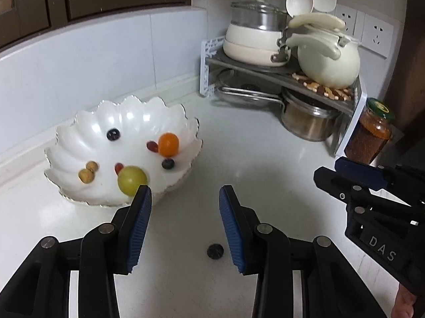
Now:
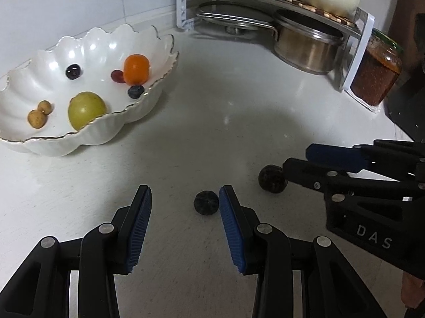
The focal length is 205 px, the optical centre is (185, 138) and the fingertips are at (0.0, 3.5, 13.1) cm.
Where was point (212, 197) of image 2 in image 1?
[219, 248]
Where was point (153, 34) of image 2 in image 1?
[181, 113]
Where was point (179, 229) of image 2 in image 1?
[193, 270]
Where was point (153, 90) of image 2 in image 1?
[186, 173]
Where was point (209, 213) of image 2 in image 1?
[217, 258]
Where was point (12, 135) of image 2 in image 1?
[65, 187]
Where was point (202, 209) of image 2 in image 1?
[212, 255]
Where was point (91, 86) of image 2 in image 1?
[129, 151]
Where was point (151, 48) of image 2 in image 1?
[179, 126]
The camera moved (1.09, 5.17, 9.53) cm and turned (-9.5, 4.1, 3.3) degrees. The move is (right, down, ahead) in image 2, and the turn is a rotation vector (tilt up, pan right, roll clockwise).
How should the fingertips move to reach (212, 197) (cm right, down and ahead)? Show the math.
Same point in image 1: (219, 248)
Lens distortion: too large to triangulate
Depth ≈ 17.3 cm
Right of the camera ≈ 2.4 cm
Down from the camera ≈ 5.2 cm
Offset = (right, down, depth) - fingertips = (2.4, 5.2, 17.3) - (0.0, 3.5, 13.1) = (2.4, 1.7, 4.2) cm
Would closing now pinch that exact spot? no
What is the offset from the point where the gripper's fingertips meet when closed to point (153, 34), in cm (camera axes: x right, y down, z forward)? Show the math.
Same point in image 1: (181, 113)
Lens distortion: too large to triangulate
Depth ≈ 29.7 cm
Right of the camera ≈ -5.2 cm
Down from the camera ≈ -16.7 cm
Offset = (right, down, depth) - fingertips = (-5.2, -16.7, 29.7) - (0.0, 3.5, 13.1) = (-5.2, -20.2, 16.6) cm
Would closing now pinch that exact spot? no
